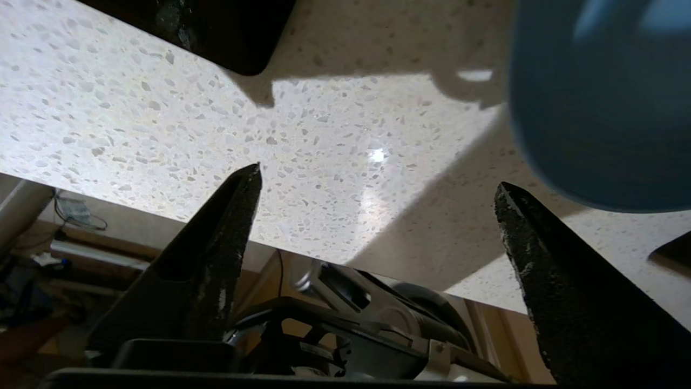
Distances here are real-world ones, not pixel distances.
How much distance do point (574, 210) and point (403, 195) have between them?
109mm

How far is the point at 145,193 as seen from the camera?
6.78 inches

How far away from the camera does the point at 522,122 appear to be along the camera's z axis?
121mm

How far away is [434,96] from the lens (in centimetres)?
14.5

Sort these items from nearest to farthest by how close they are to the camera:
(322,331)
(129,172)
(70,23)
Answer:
(70,23)
(129,172)
(322,331)

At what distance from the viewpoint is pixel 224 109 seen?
14.5cm

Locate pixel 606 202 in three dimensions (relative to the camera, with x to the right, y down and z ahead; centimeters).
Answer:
(11.6, 0.1, 15.5)

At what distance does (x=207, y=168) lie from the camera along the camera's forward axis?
0.167 meters

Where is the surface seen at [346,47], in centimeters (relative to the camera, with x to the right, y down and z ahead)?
(0.0, -5.5, 12.6)

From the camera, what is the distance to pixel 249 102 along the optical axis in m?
0.143

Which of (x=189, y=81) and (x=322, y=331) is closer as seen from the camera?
(x=189, y=81)

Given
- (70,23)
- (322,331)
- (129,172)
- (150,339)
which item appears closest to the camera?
(150,339)

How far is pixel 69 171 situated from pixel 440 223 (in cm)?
19.3

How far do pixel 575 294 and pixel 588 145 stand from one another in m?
0.112

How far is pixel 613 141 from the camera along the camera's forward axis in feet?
0.530

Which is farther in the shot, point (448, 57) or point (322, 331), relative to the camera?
point (322, 331)

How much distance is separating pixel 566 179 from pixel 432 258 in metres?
0.108

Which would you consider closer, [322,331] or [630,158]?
[630,158]

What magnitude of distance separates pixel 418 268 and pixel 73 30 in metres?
0.218

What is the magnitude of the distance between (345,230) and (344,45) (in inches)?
4.41

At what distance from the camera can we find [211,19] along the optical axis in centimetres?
10.9

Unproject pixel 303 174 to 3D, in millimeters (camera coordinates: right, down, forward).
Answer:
(-21, -12, 174)

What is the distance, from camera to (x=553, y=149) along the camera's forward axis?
0.473 ft
